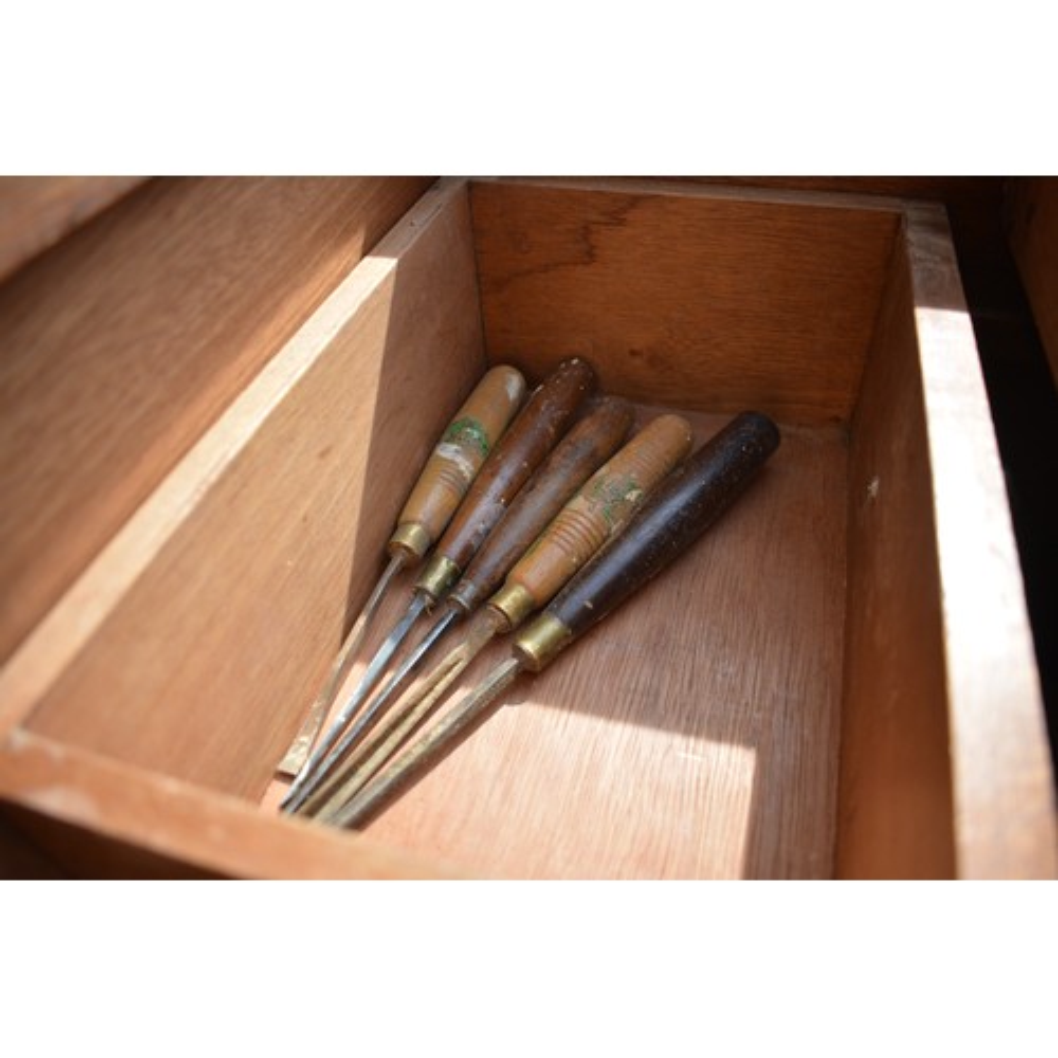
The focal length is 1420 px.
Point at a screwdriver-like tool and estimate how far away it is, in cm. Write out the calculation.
Location: (595, 591)
Opposite edges: (337, 824), (773, 426)
Size in the image = √((773 − 337)² + (824 − 426)²) = 590 px
Actual size ≈ 21.0 cm
Depth = focal length × actual size / size in the image = 1420 × 21.0 / 590 = 50.5 cm
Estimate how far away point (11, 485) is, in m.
0.38
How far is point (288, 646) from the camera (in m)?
0.47
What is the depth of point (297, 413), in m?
0.46
